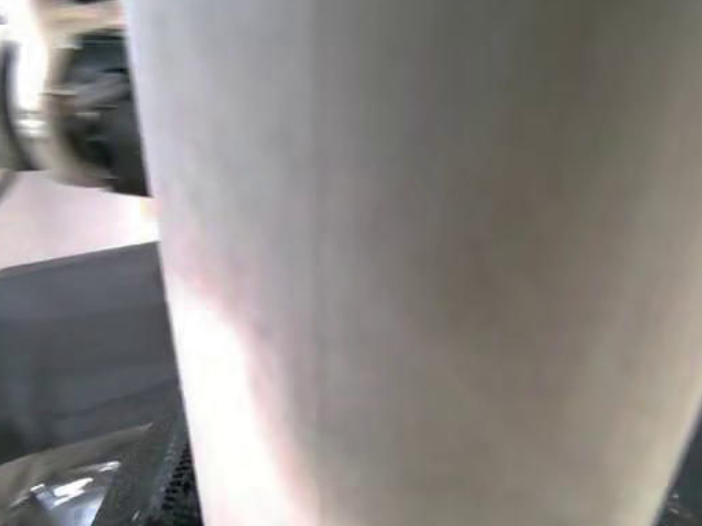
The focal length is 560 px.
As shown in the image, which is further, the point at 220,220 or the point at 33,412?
the point at 33,412

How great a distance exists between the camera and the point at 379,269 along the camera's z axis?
0.158 ft

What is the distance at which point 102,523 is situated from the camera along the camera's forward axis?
0.059 m

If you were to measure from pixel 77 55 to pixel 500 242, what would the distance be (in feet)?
0.690

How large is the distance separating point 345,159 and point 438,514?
0.037 metres

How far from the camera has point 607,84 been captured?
0.042 meters

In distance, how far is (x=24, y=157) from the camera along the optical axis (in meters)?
0.220

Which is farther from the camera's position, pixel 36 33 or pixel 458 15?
pixel 36 33

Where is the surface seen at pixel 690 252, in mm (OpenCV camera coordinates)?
(29, -1, 49)

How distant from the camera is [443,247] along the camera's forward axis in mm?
47

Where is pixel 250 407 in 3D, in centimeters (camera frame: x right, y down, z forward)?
(-1.0, 1.5, 5.7)

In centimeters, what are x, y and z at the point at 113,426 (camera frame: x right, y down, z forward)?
(-10.6, 7.3, 24.0)

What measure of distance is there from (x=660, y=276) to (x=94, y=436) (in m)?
0.245

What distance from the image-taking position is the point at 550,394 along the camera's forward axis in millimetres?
51

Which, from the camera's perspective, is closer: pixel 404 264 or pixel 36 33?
pixel 404 264

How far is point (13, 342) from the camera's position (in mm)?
301

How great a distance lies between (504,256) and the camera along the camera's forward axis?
47 mm

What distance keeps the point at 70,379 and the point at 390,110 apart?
27.8cm

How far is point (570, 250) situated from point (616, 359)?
1.2 cm

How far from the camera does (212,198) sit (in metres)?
0.051

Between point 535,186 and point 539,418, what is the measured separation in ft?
0.072
